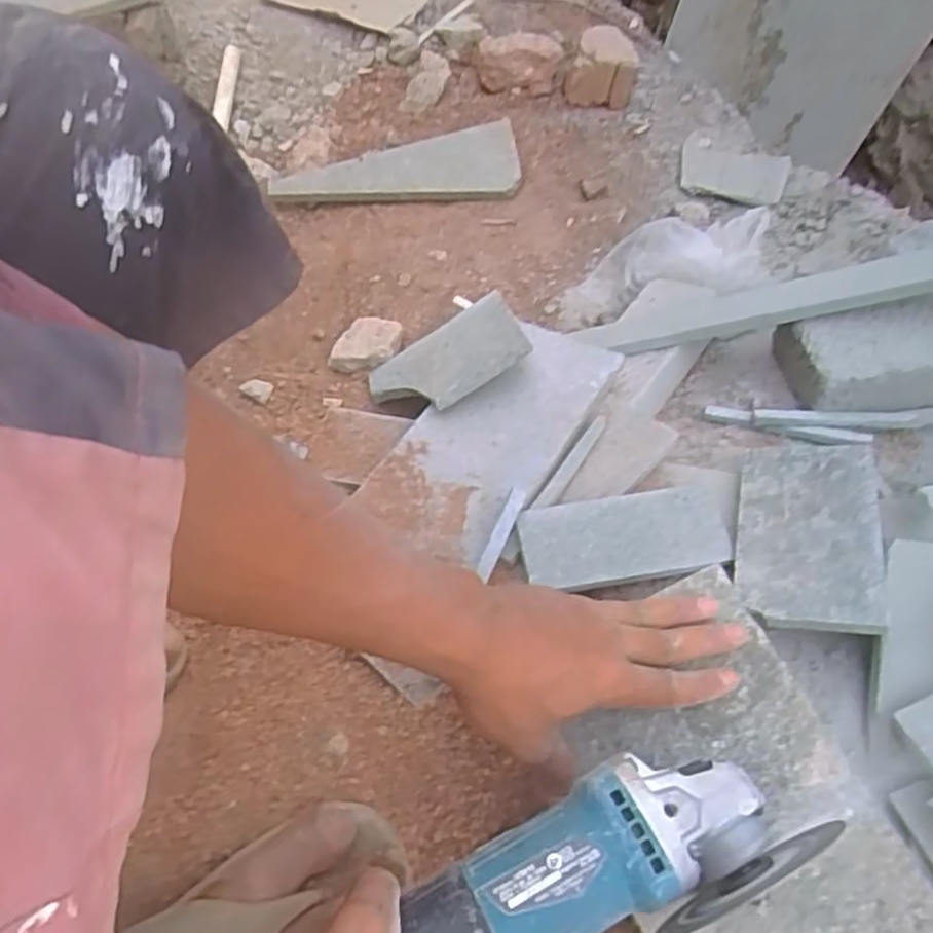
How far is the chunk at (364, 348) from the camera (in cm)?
75.6
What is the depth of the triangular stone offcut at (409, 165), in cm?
89.7
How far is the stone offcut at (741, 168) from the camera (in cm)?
90.4
